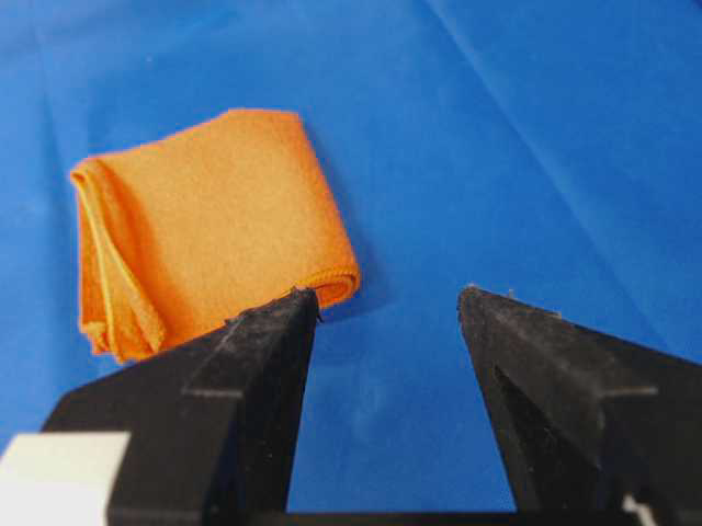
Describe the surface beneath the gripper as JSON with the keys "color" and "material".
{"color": "blue", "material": "fabric"}
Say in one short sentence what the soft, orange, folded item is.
It is a folded cloth or small towel.
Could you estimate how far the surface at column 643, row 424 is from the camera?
It's roughly 7.9 centimetres from the lens.
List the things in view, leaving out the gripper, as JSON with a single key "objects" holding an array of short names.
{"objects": ["folded orange cloth", "blue cloth surface"]}
